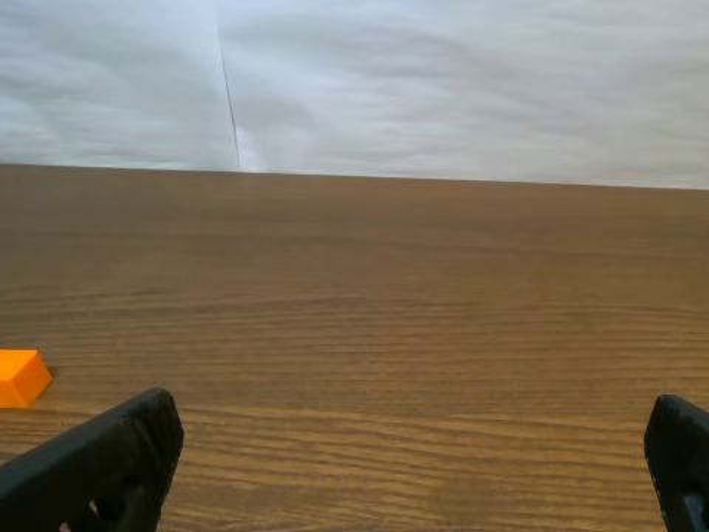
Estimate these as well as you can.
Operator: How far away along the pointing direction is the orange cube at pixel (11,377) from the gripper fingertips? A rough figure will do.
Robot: Something like 12 cm.
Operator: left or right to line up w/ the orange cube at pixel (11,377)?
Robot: From what I can see, left.
